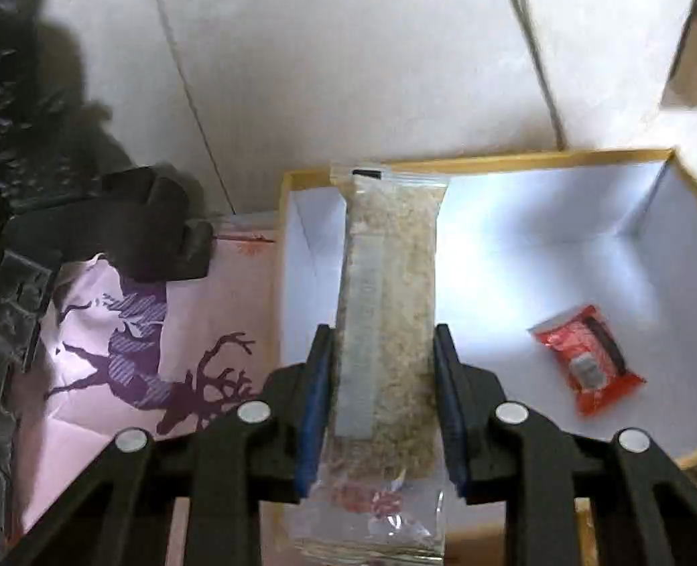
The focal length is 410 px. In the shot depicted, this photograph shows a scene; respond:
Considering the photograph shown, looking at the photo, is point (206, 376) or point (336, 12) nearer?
point (336, 12)

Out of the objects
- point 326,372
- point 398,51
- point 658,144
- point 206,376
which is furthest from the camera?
point 658,144

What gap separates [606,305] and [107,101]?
48.0 cm

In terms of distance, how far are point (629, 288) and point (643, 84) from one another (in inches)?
8.11

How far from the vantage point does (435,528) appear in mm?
101

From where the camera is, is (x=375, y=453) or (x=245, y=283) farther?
(x=245, y=283)

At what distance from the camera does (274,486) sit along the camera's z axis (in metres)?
0.07

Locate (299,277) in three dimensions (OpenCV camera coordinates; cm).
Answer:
(-3.2, -0.3, 27.0)

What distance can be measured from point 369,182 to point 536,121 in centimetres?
28.9

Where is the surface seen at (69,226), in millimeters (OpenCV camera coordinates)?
(-252, -42, 307)

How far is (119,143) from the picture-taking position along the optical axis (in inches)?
13.35

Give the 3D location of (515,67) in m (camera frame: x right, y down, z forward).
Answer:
(0.140, -0.180, 0.293)

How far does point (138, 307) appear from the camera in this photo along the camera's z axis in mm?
363

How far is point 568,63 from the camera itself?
11.22 inches

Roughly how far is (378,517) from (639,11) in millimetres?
405

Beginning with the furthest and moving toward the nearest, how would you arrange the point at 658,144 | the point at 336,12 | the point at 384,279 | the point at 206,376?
1. the point at 658,144
2. the point at 206,376
3. the point at 336,12
4. the point at 384,279

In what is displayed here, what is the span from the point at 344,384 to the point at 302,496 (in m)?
0.04

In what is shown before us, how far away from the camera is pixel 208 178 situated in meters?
0.38

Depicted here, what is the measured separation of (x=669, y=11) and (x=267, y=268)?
0.45 metres

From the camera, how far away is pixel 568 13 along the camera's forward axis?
24.5 cm

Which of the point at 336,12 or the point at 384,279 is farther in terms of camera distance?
the point at 336,12

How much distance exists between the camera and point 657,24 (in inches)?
9.37

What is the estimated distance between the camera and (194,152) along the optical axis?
0.36m
